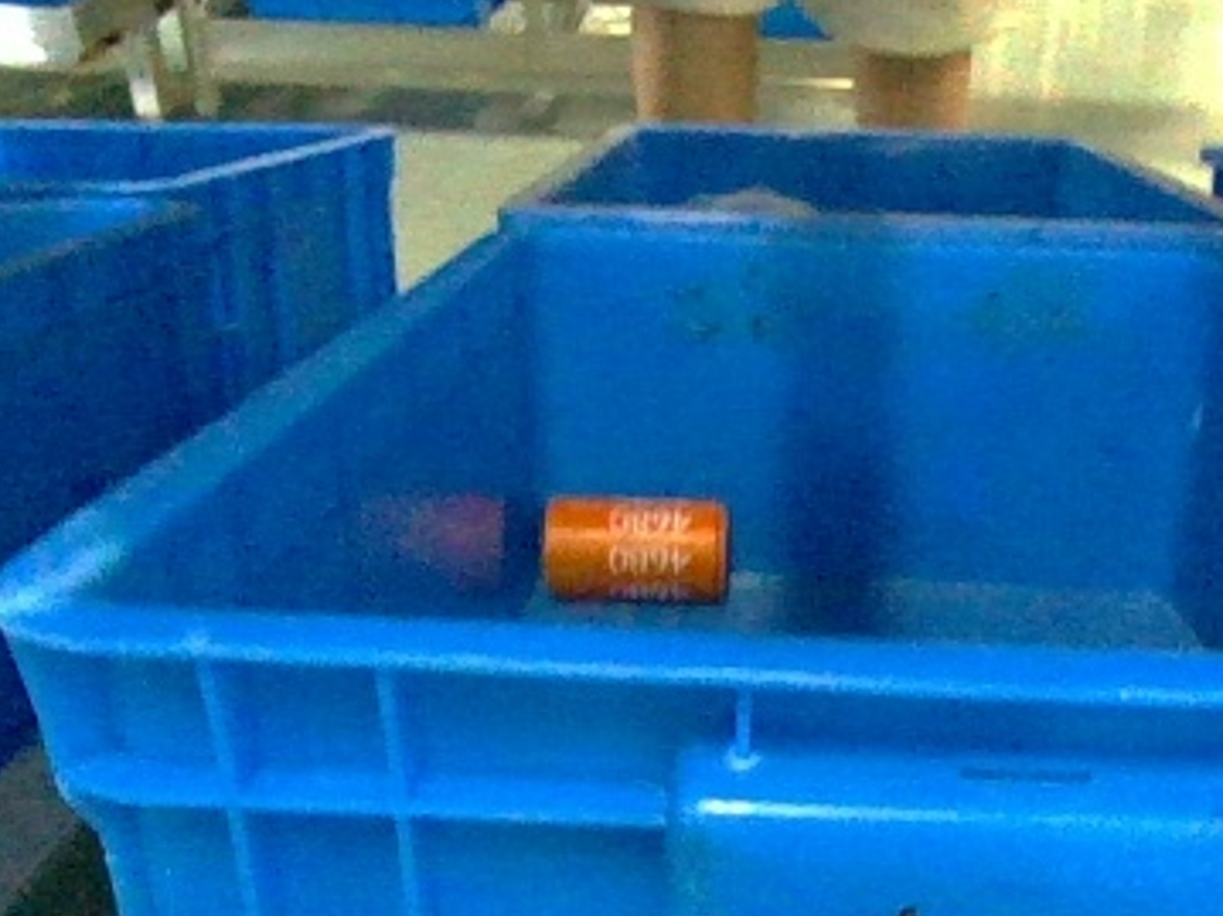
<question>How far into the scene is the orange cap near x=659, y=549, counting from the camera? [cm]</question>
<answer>55.4 cm</answer>
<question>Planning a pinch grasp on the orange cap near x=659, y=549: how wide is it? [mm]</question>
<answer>42 mm</answer>
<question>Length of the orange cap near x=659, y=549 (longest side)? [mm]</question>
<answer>75 mm</answer>
